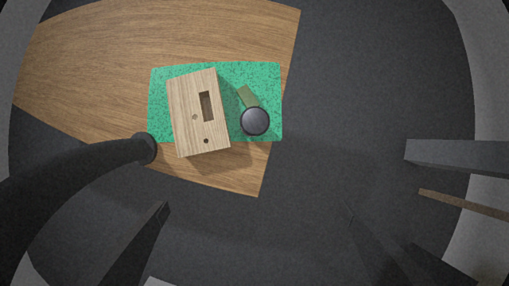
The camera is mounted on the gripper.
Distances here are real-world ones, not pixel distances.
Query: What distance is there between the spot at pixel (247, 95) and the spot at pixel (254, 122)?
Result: 13.2 centimetres
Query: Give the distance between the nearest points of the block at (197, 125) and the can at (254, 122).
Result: 3.0 centimetres
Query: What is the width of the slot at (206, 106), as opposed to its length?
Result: 2.4 centimetres
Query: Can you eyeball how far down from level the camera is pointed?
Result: 86°
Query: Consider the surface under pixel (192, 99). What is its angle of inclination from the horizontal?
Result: 0°
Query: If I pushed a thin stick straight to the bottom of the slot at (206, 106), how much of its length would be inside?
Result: 4.2 centimetres
